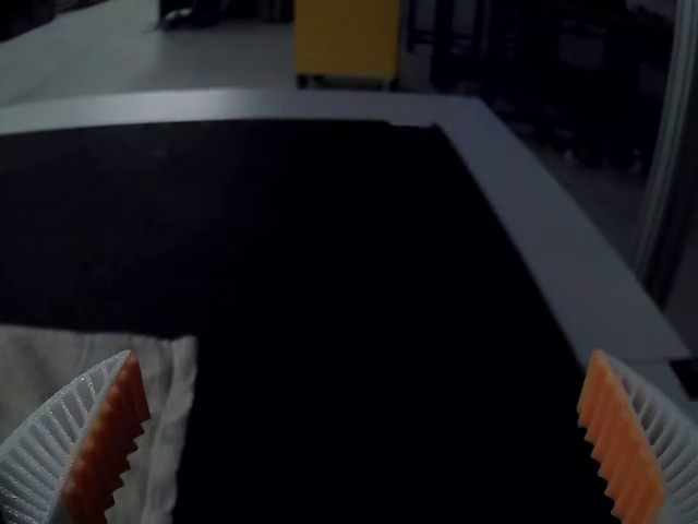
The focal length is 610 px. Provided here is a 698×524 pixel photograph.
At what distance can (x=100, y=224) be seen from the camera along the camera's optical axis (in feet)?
1.852

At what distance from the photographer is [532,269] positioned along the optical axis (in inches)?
21.53

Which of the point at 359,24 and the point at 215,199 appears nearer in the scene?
the point at 215,199

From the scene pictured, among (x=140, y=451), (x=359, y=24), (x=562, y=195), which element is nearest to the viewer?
(x=140, y=451)

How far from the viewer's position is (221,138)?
0.800m

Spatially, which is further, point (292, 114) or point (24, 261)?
point (292, 114)

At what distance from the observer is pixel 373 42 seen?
3558mm

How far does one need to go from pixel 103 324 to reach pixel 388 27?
349.1 centimetres

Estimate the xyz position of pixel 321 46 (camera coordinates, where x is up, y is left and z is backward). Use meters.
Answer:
(1.462, 0.232, -3.594)

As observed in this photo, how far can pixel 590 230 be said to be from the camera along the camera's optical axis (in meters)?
0.633

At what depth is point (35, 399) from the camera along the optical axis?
339 mm

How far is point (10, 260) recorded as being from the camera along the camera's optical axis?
0.492m

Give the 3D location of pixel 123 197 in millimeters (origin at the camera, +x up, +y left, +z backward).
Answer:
(88, 261, -623)

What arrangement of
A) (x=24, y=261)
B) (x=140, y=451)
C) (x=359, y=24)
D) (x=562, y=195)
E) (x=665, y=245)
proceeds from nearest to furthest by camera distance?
(x=140, y=451) → (x=24, y=261) → (x=562, y=195) → (x=665, y=245) → (x=359, y=24)

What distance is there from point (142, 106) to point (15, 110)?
32.7 cm

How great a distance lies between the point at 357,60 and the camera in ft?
11.892

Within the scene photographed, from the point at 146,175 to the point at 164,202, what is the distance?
0.090 m

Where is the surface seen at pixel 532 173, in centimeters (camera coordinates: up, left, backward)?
(13.9, -23.9, -78.1)

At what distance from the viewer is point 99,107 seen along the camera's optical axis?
0.984 m

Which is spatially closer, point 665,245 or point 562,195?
point 562,195

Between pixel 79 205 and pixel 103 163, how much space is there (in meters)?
0.131

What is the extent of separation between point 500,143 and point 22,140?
766 millimetres

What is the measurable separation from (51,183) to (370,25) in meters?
3.235
